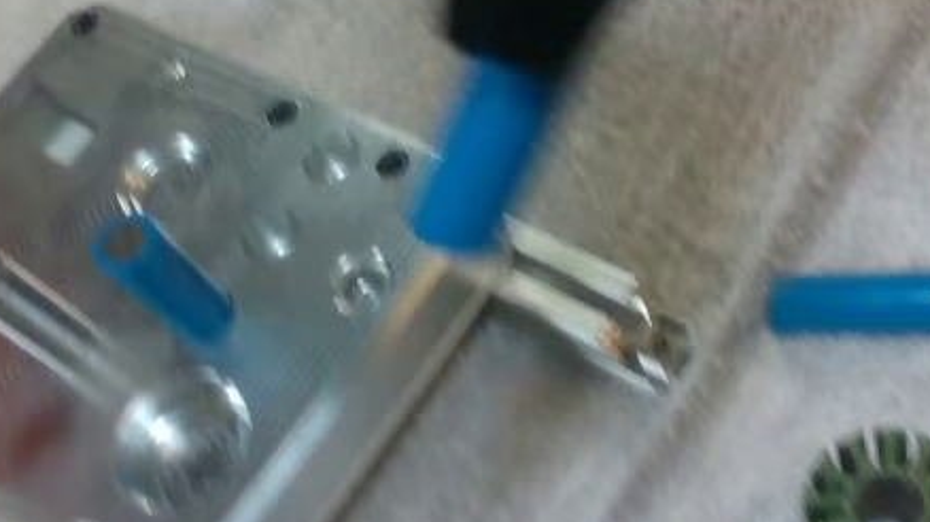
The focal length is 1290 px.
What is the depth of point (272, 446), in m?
0.348
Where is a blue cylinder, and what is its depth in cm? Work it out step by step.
Position in the image: (837, 302)
Opposite edges: (888, 275), (888, 332)
Size in the image = 332 - 275 = 57 px
Physical size ≈ 1.6 cm
Distance = focal length × physical size / size in the image = 1290 × 1.6 / 57 = 36.2 cm
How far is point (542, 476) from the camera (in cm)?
38.5
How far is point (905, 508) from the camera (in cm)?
32.0
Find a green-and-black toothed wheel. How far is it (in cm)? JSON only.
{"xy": [886, 497], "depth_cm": 32.1}
